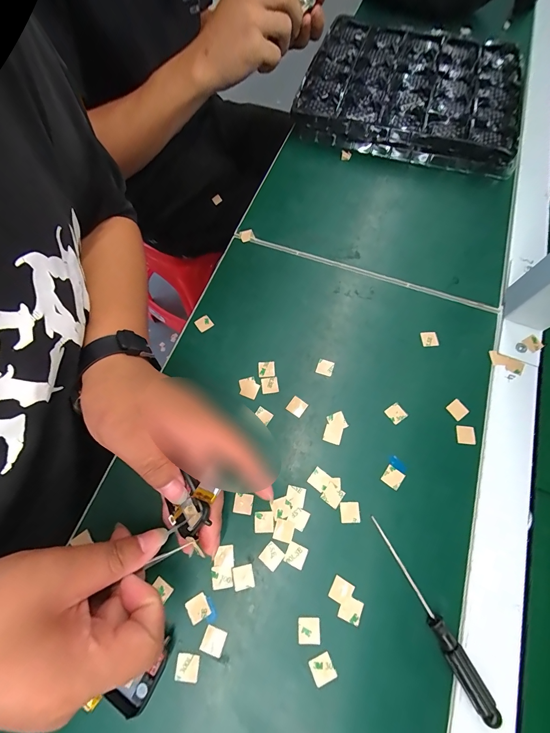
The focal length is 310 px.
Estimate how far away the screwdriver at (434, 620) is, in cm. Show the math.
Edge pixels: (371, 516), (498, 727)
Real size parallel to the image plane ≈ 17.6 cm
Apparent size = √((498 − 371)² + (727 − 516)²) = 246 px
Distance = focal length × real size / apparent size = 310 × 17.6 / 246 = 22.2 cm
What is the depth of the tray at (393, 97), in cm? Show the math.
Edge pixels: (301, 81), (521, 117)
Real size parallel to the image plane ≈ 31.7 cm
Apparent size = √((521 − 301)² + (117 − 81)²) = 223 px
Distance = focal length × real size / apparent size = 310 × 31.7 / 223 = 44.1 cm
